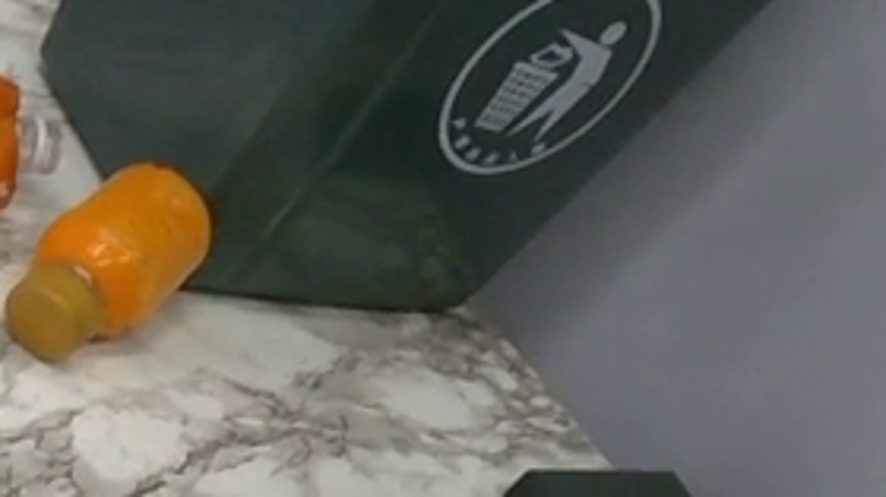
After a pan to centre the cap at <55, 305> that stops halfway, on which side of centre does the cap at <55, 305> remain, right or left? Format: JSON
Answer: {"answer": "left"}
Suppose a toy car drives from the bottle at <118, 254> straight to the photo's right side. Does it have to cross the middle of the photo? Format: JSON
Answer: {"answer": "yes"}
